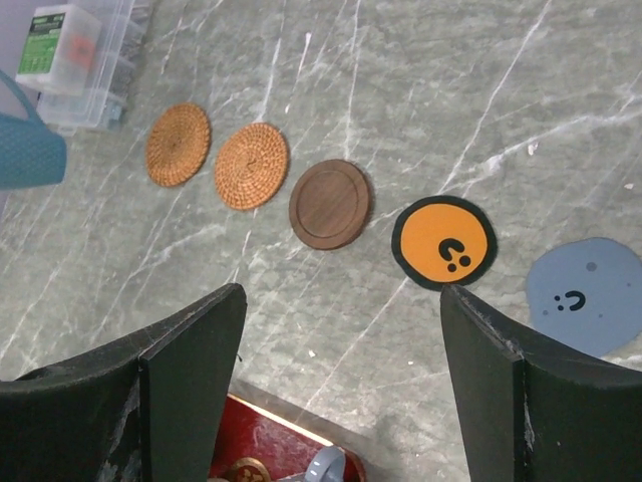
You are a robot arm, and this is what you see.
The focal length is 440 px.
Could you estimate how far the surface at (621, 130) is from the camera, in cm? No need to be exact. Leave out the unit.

31

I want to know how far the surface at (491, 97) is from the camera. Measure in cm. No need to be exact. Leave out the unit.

37

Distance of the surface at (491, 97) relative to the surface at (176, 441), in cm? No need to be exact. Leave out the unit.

36

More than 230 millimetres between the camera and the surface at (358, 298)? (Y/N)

Y

